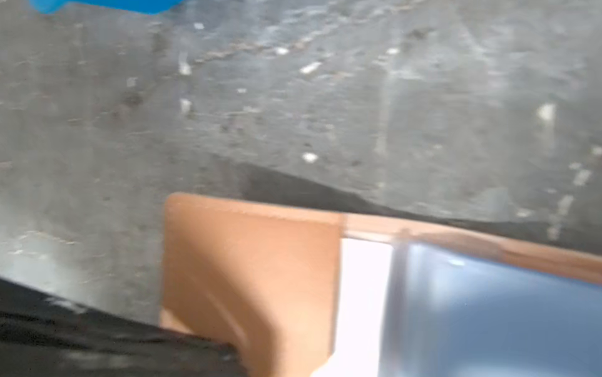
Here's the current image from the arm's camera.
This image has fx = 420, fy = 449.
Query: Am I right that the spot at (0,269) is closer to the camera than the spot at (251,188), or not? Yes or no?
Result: No.
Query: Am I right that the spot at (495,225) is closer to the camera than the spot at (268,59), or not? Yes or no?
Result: Yes.
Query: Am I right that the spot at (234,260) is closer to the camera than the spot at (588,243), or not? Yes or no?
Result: No.
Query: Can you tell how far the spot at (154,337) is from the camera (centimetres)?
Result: Approximately 11.9 centimeters.
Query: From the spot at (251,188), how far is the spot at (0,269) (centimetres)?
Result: Approximately 16.6 centimeters.
